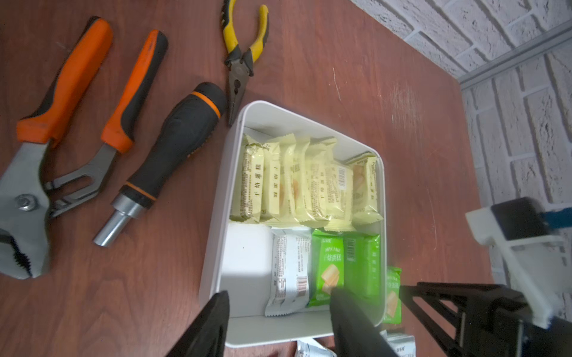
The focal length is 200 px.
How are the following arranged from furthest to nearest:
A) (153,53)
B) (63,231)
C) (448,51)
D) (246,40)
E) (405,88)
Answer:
(448,51) → (405,88) → (246,40) → (153,53) → (63,231)

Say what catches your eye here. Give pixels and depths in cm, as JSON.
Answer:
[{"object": "storage box", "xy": [218, 247], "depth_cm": 14.9}]

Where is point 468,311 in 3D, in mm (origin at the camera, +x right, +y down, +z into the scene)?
(170, 111, 182)

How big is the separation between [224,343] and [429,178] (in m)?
0.471

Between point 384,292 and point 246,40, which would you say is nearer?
point 384,292

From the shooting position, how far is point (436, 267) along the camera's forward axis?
1.230 feet

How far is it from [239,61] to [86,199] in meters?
0.189

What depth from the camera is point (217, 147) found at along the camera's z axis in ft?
0.692

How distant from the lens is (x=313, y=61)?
12.05 inches

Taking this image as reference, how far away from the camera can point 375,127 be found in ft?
1.161

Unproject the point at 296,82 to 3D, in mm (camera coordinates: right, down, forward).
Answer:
(19, -131, 281)

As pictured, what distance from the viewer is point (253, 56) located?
236 millimetres

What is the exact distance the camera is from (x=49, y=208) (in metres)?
0.136

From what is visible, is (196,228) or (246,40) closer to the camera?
(196,228)

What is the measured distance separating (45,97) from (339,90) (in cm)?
32.7

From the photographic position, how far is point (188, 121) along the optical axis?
0.170 meters

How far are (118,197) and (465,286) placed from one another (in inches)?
13.43

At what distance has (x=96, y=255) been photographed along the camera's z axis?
0.153 meters
